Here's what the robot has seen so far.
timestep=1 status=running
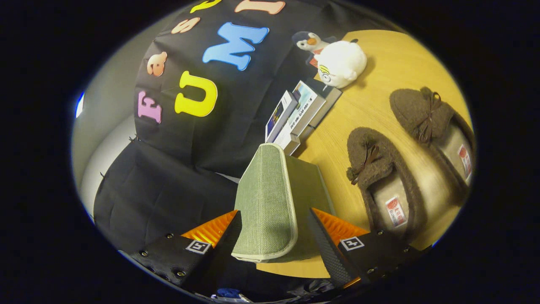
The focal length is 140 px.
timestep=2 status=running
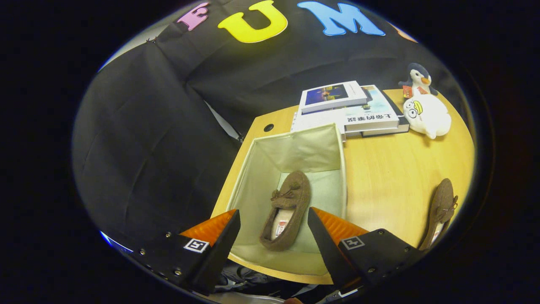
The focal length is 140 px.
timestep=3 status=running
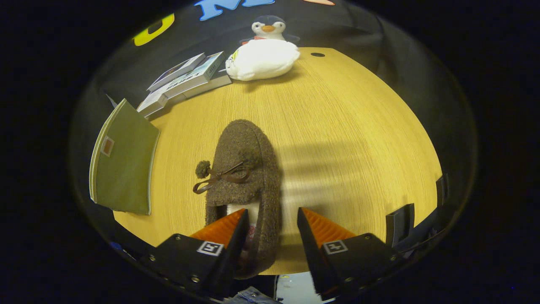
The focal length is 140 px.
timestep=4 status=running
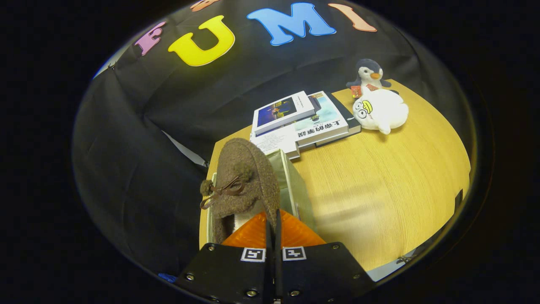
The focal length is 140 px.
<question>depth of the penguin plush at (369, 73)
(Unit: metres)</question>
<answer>0.291 m</answer>
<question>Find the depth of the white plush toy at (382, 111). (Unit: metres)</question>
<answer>0.286 m</answer>
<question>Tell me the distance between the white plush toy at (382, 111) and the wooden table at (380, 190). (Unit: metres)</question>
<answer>0.253 m</answer>
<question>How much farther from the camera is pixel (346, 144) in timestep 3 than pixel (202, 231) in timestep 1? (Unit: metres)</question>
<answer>0.116 m</answer>
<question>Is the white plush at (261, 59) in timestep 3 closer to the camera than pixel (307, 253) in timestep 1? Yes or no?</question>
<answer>no</answer>
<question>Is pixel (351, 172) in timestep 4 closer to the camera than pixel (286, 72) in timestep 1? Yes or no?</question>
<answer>yes</answer>
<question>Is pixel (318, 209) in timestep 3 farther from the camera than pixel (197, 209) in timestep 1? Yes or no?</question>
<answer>no</answer>
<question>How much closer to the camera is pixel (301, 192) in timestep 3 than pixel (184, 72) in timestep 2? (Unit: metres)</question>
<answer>0.435 m</answer>
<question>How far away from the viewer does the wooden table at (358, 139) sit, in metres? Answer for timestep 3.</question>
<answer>0.203 m</answer>
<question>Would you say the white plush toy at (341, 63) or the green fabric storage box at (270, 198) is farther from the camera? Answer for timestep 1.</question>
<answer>the white plush toy</answer>
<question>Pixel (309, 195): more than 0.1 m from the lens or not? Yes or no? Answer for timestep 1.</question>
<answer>yes</answer>
